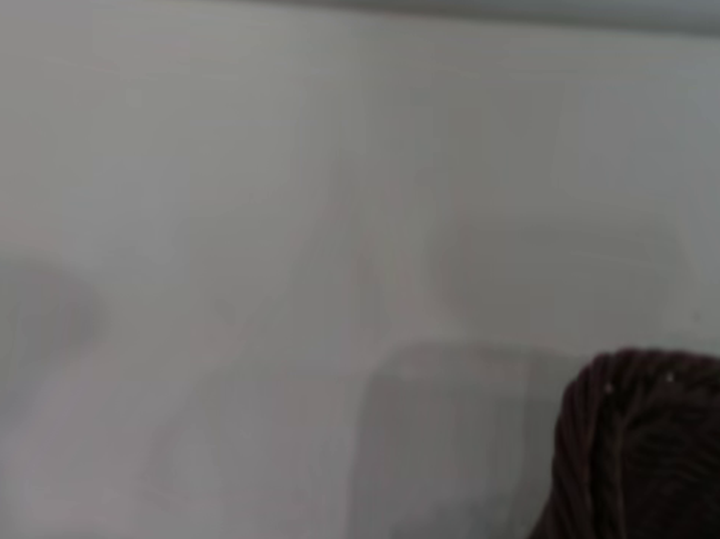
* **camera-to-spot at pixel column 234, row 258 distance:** 0.390 m
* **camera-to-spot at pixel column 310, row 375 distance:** 0.362 m
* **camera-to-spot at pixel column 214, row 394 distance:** 0.355 m
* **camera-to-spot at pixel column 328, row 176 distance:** 0.414 m
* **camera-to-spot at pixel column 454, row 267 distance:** 0.403 m
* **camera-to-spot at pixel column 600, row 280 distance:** 0.418 m
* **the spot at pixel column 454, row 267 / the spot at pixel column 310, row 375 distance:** 0.085 m
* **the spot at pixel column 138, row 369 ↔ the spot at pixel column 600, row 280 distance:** 0.205 m
